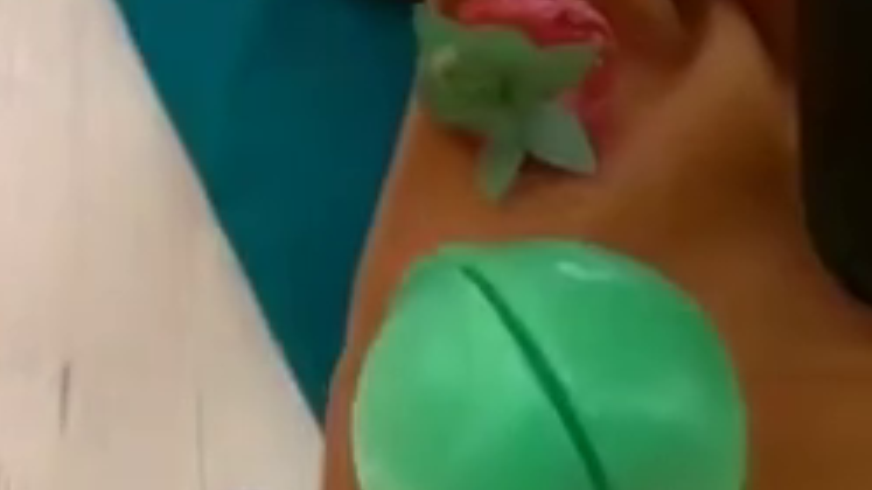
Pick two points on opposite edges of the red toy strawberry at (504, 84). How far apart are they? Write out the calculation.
Actual span ≈ 3.4 cm
Edges: (424, 104), (611, 58)
Apparent span = √((611 − 424)² + (104 − 58)²) = 193 px
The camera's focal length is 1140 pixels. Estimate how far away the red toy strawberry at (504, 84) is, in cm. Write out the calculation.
Depth = focal length × actual span ÷ apparent span = 1140 × 3.4 ÷ 193 = 20.1 cm
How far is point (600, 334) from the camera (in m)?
0.138
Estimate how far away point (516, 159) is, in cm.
20.0
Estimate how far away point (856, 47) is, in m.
0.157
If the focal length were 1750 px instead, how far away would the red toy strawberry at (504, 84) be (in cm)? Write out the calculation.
Depth = focal length × actual span ÷ apparent span = 1750 × 3.4 ÷ 193 = 30.8 cm
